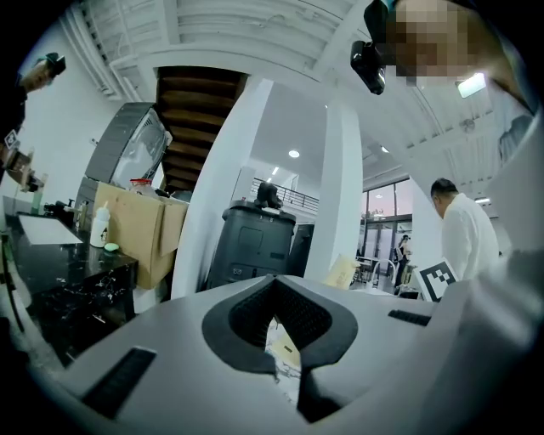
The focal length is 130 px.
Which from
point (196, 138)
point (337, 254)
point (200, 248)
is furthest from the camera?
point (196, 138)

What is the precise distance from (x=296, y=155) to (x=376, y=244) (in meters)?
5.866

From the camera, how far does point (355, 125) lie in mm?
897

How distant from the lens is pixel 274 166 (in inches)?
274.05

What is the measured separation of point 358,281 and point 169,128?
6.334 m

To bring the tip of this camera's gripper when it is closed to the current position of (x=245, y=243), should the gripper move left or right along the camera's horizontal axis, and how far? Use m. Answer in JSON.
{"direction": "left", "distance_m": 0.202}

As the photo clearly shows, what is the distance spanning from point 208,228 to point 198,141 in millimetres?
1534

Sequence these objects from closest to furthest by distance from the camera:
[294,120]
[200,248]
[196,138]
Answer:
[200,248], [196,138], [294,120]

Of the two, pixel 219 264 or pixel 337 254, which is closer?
pixel 337 254

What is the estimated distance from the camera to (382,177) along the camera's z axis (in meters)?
5.084

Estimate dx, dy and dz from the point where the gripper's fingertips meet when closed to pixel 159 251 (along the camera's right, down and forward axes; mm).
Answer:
(-577, 128, 395)

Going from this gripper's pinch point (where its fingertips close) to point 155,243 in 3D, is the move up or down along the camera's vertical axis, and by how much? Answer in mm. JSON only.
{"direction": "down", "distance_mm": 81}

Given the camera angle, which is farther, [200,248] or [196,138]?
[196,138]

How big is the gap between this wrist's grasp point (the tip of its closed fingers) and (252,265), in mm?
820

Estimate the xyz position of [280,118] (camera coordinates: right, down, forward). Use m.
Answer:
(0.293, -3.794, 4.313)

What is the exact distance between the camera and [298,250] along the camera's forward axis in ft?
4.184

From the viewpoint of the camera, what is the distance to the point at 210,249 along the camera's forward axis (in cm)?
130.1

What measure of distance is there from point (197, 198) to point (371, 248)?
7.141m

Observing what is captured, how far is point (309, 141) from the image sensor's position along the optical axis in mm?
5159

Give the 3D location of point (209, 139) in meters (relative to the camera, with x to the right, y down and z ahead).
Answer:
(-0.944, -1.124, 1.627)

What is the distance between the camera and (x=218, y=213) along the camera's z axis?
51.96 inches

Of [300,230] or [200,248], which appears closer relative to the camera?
[200,248]

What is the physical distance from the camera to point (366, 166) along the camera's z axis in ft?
18.002

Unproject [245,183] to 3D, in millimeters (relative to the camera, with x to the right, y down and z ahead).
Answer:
(-498, -561, 2207)

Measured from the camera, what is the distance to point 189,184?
89.25 inches

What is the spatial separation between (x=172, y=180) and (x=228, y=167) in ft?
6.404

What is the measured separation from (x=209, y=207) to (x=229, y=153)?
0.497 metres
